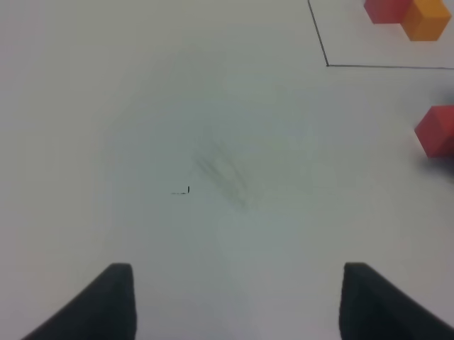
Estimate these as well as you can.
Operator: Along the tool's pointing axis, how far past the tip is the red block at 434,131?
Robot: 0.340 m
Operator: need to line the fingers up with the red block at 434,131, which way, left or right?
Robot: right
